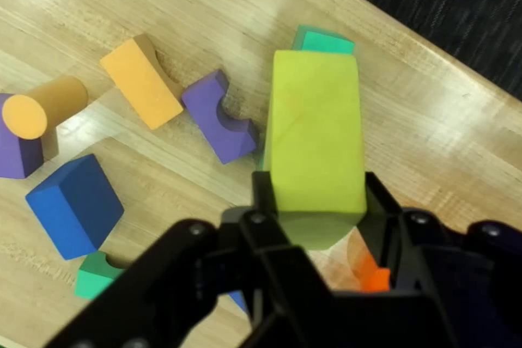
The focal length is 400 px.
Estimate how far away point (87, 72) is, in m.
0.390
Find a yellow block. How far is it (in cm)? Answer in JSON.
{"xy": [151, 91], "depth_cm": 35.1}
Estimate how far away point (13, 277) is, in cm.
49.8
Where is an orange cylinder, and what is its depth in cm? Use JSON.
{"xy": [37, 109], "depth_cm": 32.6}
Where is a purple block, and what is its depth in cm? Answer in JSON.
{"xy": [231, 134], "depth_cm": 36.0}
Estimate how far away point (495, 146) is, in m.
0.386
